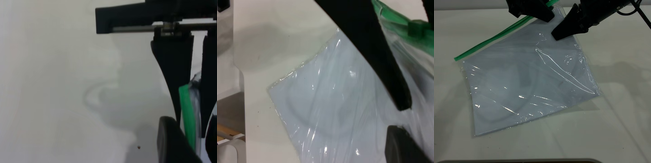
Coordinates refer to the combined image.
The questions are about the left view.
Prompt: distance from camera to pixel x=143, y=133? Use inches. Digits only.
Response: 12.6

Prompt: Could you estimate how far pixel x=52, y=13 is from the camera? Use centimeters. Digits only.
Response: 42.5

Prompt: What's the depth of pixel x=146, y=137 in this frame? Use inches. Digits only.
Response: 12.5

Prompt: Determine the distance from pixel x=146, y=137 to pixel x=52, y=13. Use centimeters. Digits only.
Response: 30.3

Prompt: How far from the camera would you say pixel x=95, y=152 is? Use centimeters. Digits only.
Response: 31.1

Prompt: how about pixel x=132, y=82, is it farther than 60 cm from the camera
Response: no

